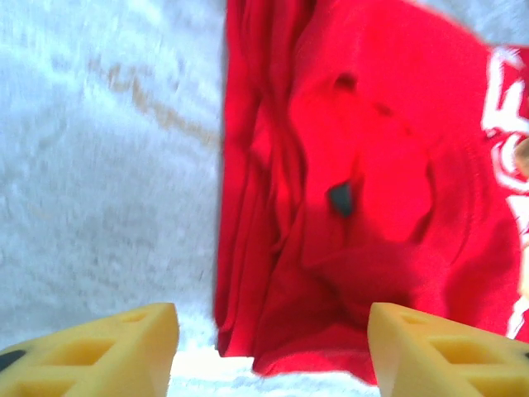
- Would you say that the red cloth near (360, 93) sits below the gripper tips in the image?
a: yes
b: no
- b: no
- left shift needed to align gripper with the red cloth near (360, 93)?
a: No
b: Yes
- a: No
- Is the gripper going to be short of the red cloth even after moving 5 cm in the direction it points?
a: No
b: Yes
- b: Yes
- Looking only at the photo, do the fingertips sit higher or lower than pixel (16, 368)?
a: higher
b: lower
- a: higher
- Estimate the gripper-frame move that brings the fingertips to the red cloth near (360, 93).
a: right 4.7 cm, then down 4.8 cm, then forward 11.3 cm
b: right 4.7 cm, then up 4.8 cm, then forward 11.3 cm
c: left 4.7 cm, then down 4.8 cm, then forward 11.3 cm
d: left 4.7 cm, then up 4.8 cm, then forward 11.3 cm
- b: right 4.7 cm, then up 4.8 cm, then forward 11.3 cm
